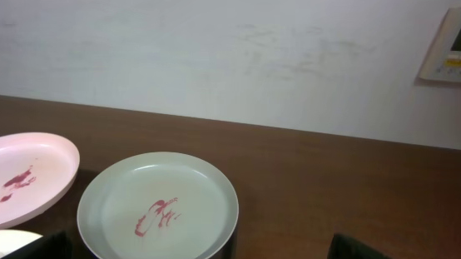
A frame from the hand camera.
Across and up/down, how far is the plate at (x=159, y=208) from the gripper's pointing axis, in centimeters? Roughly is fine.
Left by 5 cm and down by 14 cm
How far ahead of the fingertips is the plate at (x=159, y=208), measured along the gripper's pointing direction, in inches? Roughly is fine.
8 in
